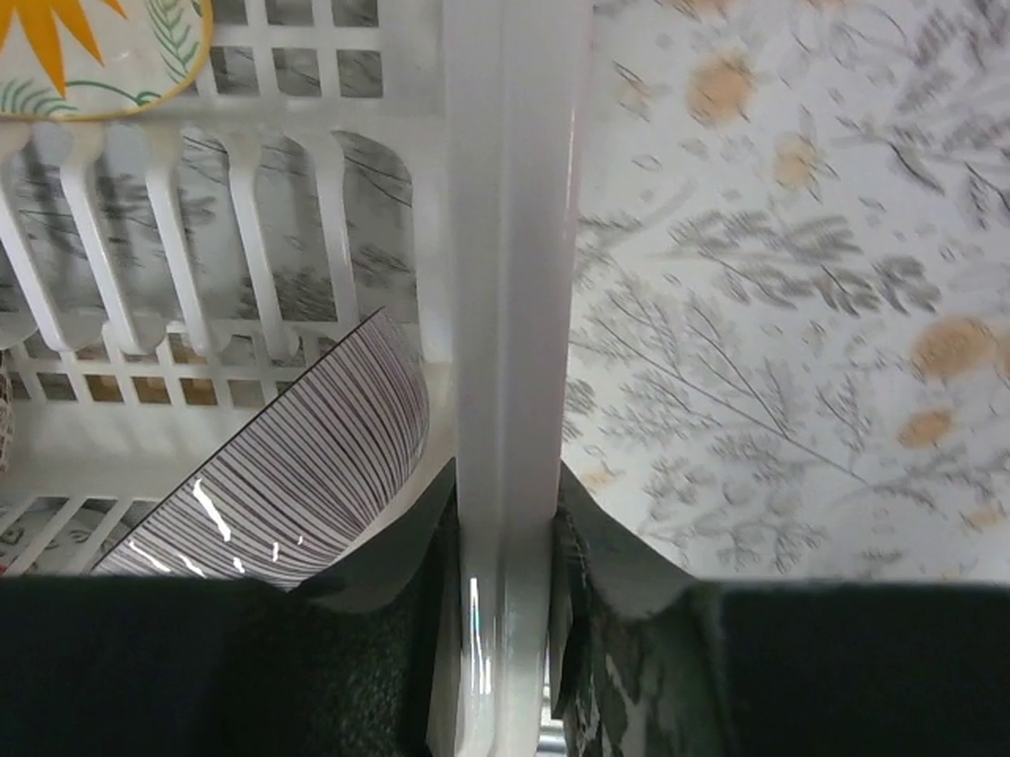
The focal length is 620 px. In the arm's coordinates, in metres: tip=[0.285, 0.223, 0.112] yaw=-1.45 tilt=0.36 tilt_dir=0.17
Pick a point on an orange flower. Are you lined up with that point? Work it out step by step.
Orange flower: at (952, 347)
Spot straight below the gripper: (507, 463)
Offset right in the picture ≈ 0.179 m
Offset up in the picture ≈ -0.021 m, ignoring height (the point only appears above the landing spot because of the viewpoint)
Picture right, in the arm's axes = (cos(yaw), sin(yaw)) = (cos(-1.45), sin(-1.45)) = (0.121, -0.993)
Picture up, in the arm's axes = (-sin(yaw), cos(yaw)) = (0.993, 0.121)
Move = offset right · picture right + offset up · picture up = 0.179 · (0.121, -0.993) + (-0.021) · (0.993, 0.121) = (0.001, -0.180) m
Target = tip + move = (0.285, 0.223) + (0.001, -0.180) = (0.286, 0.043) m
Length of the move = √(0.001² + (-0.180)²) = 0.180 m
Lined up (within 0.02 m)? 0.180 ≥ 0.02, so no
